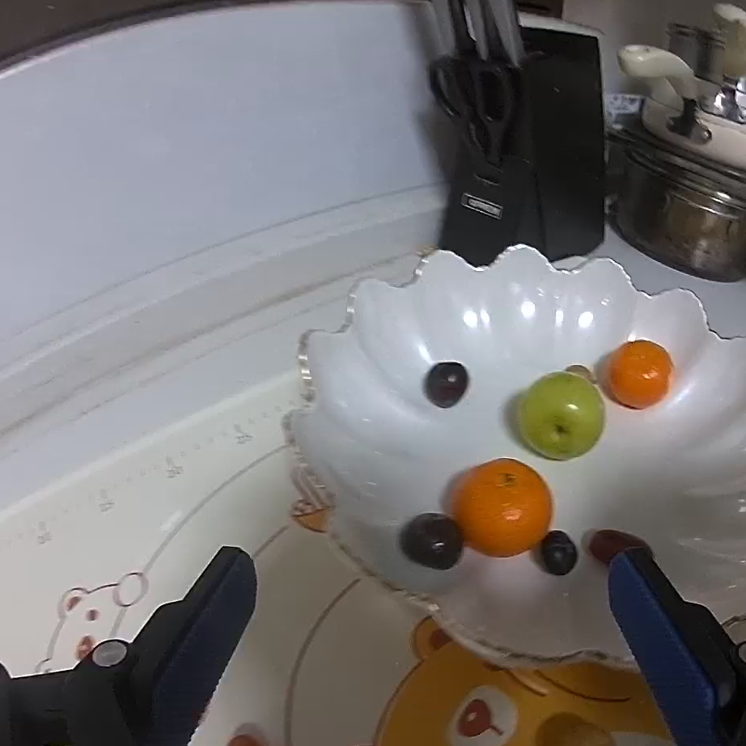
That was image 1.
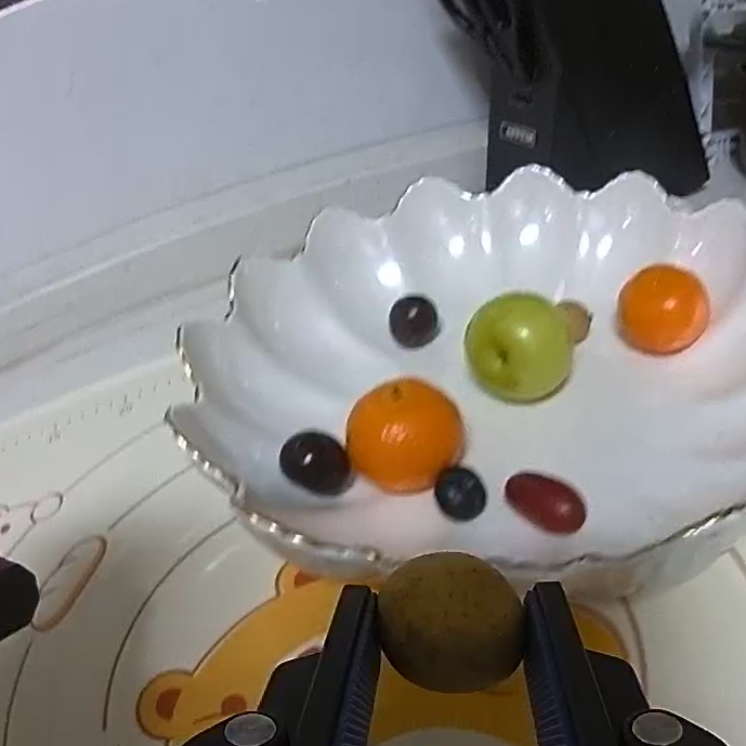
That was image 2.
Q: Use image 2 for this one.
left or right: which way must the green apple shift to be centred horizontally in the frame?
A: Left.
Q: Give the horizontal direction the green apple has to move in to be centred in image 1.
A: Left.
